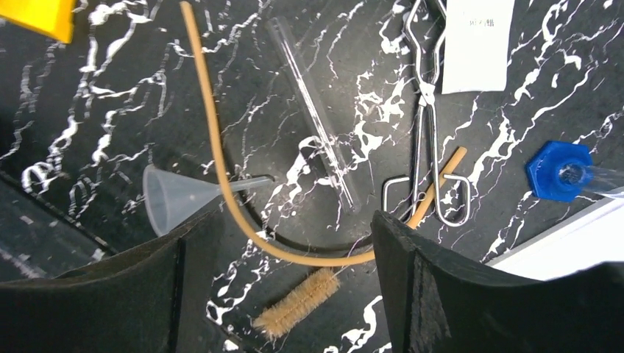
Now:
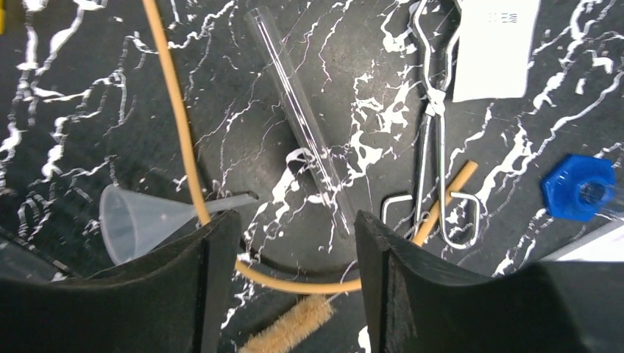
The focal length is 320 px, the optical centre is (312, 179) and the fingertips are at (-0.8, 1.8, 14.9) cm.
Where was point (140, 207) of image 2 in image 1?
[173, 186]
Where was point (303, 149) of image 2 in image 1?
[314, 136]
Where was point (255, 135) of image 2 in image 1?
[273, 125]
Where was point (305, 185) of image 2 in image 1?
[315, 169]
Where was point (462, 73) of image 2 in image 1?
[449, 68]
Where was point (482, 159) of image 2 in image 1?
[471, 146]
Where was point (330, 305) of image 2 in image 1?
[337, 279]
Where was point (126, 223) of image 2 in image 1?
[161, 200]
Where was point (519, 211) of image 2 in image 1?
[507, 193]
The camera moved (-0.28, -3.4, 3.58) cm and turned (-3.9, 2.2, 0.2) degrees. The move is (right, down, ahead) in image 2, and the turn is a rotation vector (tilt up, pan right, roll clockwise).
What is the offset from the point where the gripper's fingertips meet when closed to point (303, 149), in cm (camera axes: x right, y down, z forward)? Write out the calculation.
In image 1: (314, 136)
Lens distortion: small
Corrected for the turn = (314, 136) rotated by (3.9, -2.2, -0.2) degrees = (301, 114)
Shift in y = 114 − 149 = -35 px
Pixels from centre = 114 − 179 = -65 px
Depth = (focal length × move down − pixels from centre × move ahead) ÷ shift = (320 × (-3.4) − (-65) × 3.58) ÷ (-35) = (-1088 − (-232.7)) ÷ (-35) = -855.3 ÷ (-35) = 24.4 cm
Right of the camera = (x − centre x) × depth ÷ focal length = (303 − 312) × 24.4 ÷ 320 = -0.7 cm
Down from the camera = (y − centre y) × depth ÷ focal length = (149 − 179) × 24.4 ÷ 320 = -2.3 cm
Offset = (right, down, depth) − fingertips = (-0.7, -2.3, 24.4) − (-0.8, 1.8, 14.9) = (0.1, -4.1, 9.5) cm
Between the fingers? no
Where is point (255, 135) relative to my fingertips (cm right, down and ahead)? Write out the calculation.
In image 1: (273, 125)
Lens distortion: small
Corrected for the turn = (273, 125) rotated by (3.9, -2.2, -0.2) degrees = (260, 102)
Shift in y = 102 − 135 = -33 px
Pixels from centre = 102 − 179 = -77 px
Depth = (focal length × move down − pixels from centre × move ahead) ÷ shift = (320 × (-3.4) − (-77) × 3.58) ÷ (-33) = (-1088 − (-275.66)) ÷ (-33) = -812.34 ÷ (-33) = 24.6 cm
Right of the camera = (x − centre x) × depth ÷ focal length = (255 − 312) × 24.6 ÷ 320 = -4.4 cm
Down from the camera = (y − centre y) × depth ÷ focal length = (135 − 179) × 24.6 ÷ 320 = -3.4 cm
Offset = (right, down, depth) − fingertips = (-4.4, -3.4, 24.6) − (-0.8, 1.8, 14.9) = (-3.6, -5.2, 9.7) cm
Between the fingers? no
